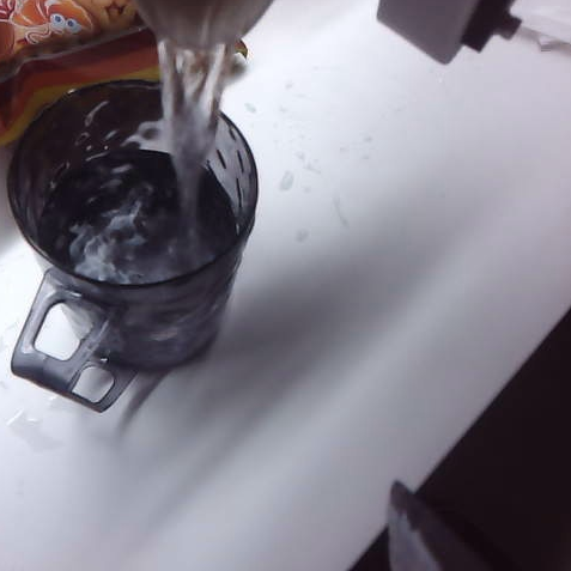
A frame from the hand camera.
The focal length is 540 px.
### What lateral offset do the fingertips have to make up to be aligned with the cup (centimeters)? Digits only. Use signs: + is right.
-2.2

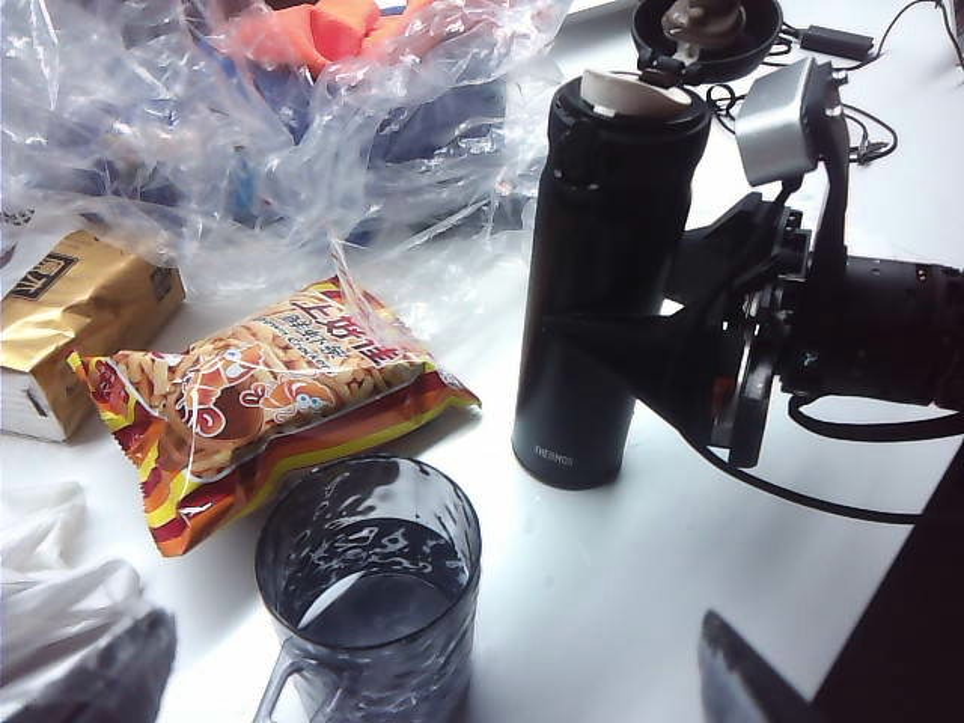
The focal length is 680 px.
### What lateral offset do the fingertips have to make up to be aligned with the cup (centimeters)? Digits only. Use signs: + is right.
-4.7

